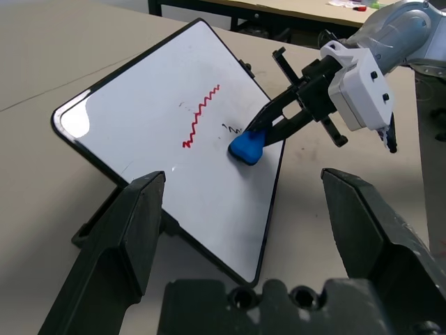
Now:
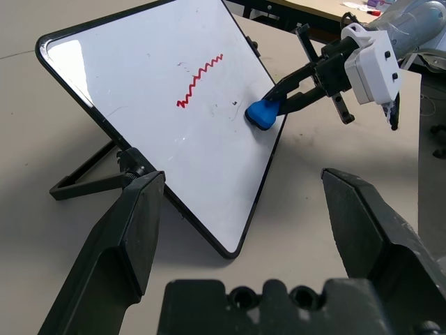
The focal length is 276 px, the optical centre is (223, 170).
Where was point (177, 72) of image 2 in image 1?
[179, 114]
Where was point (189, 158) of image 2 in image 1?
[200, 197]
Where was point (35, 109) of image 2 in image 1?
[45, 156]
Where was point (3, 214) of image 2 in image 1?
[29, 267]
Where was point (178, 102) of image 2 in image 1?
[184, 143]
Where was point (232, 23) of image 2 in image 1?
[224, 50]
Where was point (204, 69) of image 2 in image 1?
[204, 103]
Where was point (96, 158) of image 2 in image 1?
[109, 199]
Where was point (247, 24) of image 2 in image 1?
[237, 38]
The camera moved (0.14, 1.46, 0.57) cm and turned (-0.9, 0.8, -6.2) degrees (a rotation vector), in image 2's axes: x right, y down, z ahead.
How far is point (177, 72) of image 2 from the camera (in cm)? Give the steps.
In image 1: (179, 114)
Lens distortion: small
With the camera's turn undone = (179, 114) rotated by (0.9, -0.8, 6.2) degrees = (181, 105)
Parallax in y = 105 - 72 = 33 px
Pixels from centre = 105 - 170 = -65 px
Depth = (focal length * move down - pixels from centre * move ahead) / parallax = (276 * 1.46 - (-65) * 0.57) / 33 = (402.96 - (-37.05)) / 33 = 440.01 / 33 = 13.3 cm
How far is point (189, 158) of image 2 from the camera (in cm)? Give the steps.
In image 1: (200, 197)
Lens distortion: small
With the camera's turn undone = (200, 197) rotated by (0.9, -0.8, 6.2) degrees = (194, 190)
Parallax in y = 190 - 158 = 32 px
Pixels from centre = 190 - 170 = 20 px
Depth = (focal length * move down - pixels from centre * move ahead) / parallax = (276 * 1.46 - 20 * 0.57) / 32 = (402.96 - 11.4) / 32 = 391.56 / 32 = 12.2 cm
